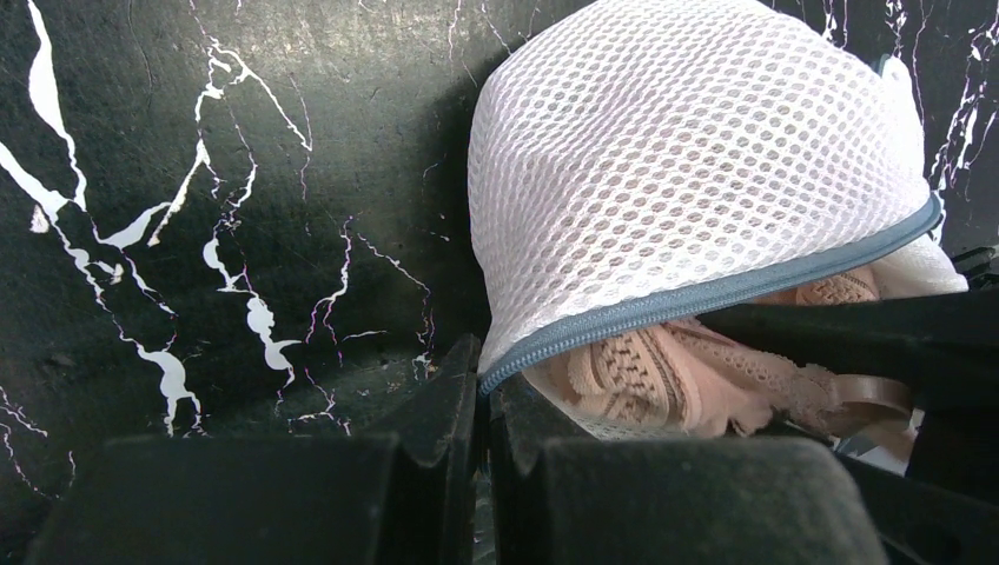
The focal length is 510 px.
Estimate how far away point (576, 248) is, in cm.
10.8
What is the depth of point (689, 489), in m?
0.032
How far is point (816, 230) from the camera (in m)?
0.116
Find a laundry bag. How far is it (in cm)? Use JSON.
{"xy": [695, 150], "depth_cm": 11.4}
